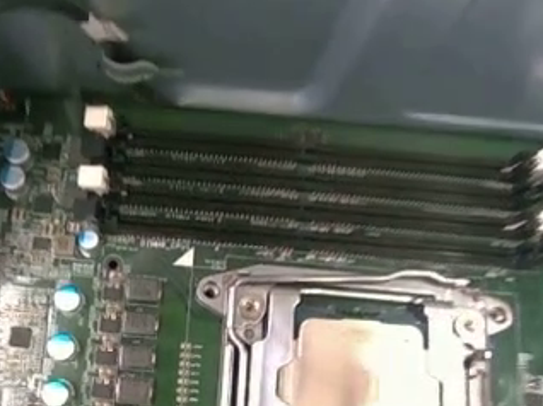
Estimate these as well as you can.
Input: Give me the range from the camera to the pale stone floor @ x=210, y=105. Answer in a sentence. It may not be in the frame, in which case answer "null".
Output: null
Input: Give a pixel on the closed cpu cover, and its distance along the optical axis in cm. It may not be in the frame, in which case answer "null".
Output: x=239, y=382, 20.7cm
